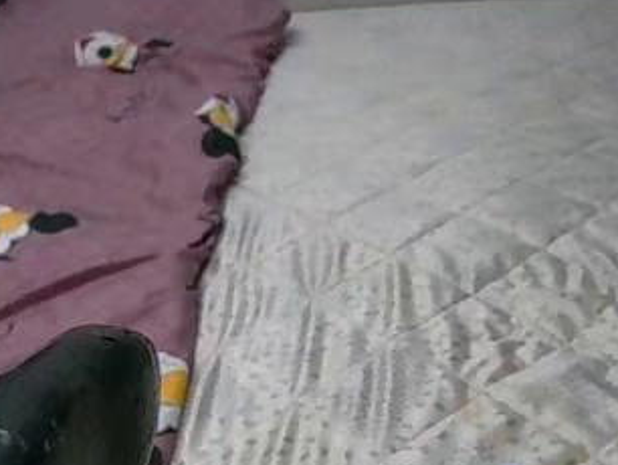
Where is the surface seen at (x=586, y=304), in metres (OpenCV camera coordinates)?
(0.227, 0.059, 0.658)

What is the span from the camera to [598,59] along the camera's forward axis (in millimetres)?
1117

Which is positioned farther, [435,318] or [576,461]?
[435,318]

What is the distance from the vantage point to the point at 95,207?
86.9 centimetres

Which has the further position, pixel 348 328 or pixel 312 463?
pixel 348 328

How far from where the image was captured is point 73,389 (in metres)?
0.079

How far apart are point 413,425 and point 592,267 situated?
246mm

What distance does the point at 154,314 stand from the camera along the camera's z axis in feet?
2.241

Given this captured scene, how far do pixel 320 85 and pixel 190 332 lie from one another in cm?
55.1

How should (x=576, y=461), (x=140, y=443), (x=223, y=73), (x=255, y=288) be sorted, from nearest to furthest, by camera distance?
(x=140, y=443), (x=576, y=461), (x=255, y=288), (x=223, y=73)

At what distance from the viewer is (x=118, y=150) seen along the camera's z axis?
959mm

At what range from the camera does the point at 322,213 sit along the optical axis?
84.2 cm

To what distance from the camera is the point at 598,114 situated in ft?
3.181

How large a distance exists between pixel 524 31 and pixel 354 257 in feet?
2.101

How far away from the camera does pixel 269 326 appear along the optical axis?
689 mm

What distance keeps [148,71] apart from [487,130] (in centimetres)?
48.1

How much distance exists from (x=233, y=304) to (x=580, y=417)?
31.4 cm

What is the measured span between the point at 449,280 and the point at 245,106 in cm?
44.7

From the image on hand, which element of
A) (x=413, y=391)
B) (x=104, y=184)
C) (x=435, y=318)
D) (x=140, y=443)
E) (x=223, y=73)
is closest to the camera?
(x=140, y=443)

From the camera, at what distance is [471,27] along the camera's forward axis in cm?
128.2

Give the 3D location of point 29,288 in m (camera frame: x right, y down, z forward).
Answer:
(-0.241, 0.050, 0.728)

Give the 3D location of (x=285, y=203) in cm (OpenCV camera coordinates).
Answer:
(-2.3, -2.8, 86.8)
